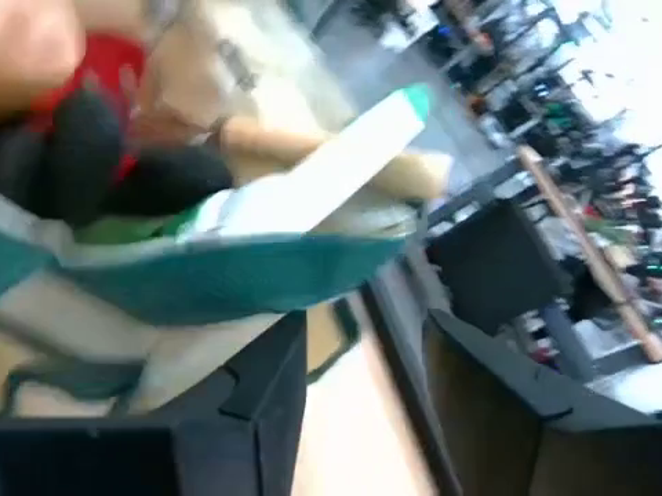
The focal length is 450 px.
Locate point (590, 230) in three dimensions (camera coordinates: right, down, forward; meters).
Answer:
(1.334, -0.089, 2.309)

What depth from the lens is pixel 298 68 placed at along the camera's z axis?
0.203 meters

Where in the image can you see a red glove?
(104, 69)

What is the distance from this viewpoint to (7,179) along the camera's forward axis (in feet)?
0.288

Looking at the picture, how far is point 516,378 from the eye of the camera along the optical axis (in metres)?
0.070

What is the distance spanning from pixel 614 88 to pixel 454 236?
2.757 m

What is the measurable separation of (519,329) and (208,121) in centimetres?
247.0

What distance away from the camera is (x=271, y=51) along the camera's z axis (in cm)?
20.3

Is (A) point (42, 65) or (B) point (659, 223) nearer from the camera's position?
(A) point (42, 65)

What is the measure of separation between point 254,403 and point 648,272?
2.836 meters

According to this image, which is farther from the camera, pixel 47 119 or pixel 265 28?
pixel 265 28

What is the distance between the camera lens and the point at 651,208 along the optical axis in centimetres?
283.3

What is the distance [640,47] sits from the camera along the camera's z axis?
3.788 meters

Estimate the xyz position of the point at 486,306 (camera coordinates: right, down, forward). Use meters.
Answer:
(0.732, 0.277, 2.122)

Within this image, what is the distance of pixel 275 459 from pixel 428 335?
0.148 feet

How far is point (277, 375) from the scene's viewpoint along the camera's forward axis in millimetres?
71

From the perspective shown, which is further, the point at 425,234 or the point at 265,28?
the point at 425,234

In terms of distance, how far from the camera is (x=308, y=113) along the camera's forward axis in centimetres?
18.5
